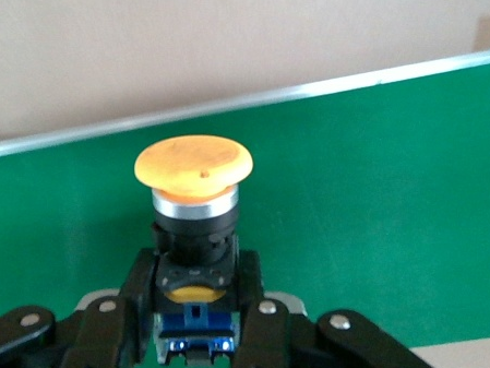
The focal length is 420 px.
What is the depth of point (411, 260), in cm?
21.7
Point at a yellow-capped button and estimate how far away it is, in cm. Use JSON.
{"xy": [193, 167], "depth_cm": 13.3}
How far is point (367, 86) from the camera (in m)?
0.20
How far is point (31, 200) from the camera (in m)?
0.22
